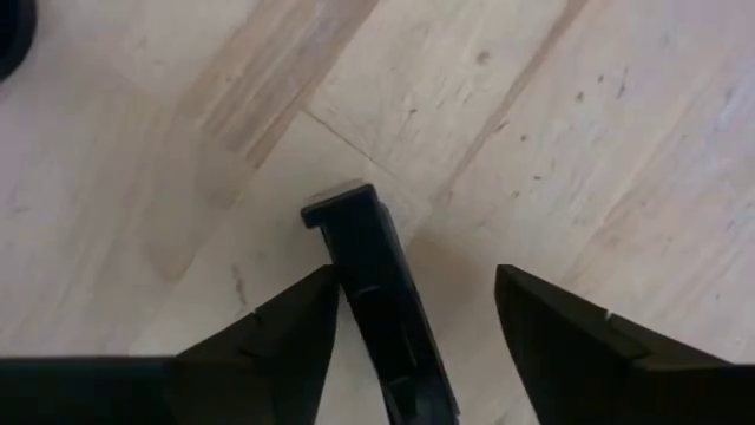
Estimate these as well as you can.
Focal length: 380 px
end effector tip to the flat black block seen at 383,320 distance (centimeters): 1.6
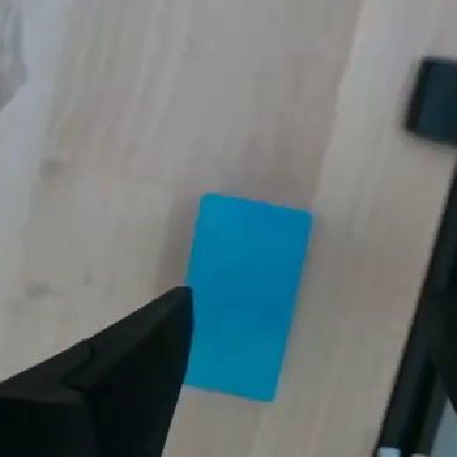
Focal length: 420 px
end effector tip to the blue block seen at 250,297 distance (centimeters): 2.1
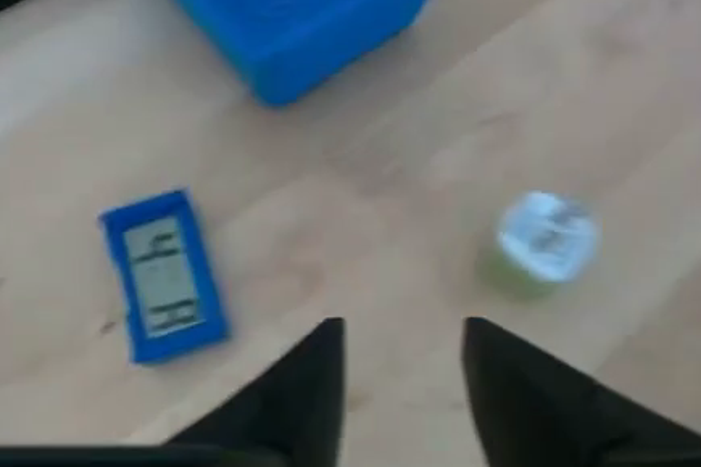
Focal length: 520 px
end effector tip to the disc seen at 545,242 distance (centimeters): 9.7
